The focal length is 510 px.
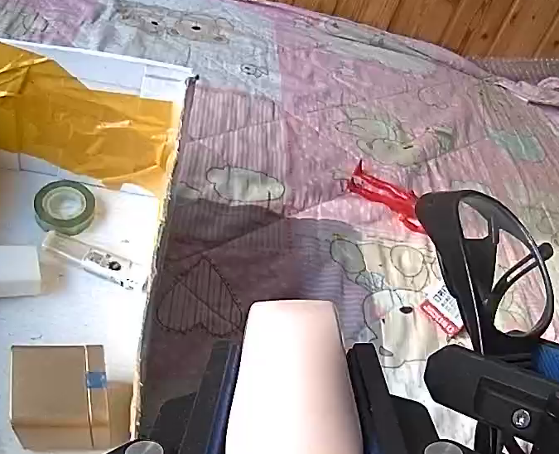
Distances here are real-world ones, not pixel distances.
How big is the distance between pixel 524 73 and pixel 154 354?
2.608 ft

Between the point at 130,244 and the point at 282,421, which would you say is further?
the point at 130,244

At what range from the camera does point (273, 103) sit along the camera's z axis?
54.9cm

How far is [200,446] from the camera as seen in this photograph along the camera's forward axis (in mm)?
77

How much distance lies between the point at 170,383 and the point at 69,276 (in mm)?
104

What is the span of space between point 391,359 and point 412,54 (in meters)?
0.561

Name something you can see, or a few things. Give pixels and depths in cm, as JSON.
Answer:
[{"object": "pale pink pouch", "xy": [293, 425], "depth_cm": 7.9}, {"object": "pink quilt", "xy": [459, 126], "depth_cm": 63.7}, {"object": "tape roll", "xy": [65, 205], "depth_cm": 36.1}]

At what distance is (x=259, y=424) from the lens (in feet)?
0.263

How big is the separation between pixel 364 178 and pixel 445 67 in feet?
1.318

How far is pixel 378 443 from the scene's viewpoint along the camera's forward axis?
0.259 ft

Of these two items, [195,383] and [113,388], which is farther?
[195,383]

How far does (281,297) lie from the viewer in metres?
0.371

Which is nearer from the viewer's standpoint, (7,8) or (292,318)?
(292,318)

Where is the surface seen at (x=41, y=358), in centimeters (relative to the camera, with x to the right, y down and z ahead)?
(-12.4, 6.8, 23.9)

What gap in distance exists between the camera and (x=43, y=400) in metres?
0.225

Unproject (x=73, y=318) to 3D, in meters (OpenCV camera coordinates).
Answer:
(-0.135, 0.060, 0.310)

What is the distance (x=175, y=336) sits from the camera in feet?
1.066

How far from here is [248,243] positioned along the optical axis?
0.398m
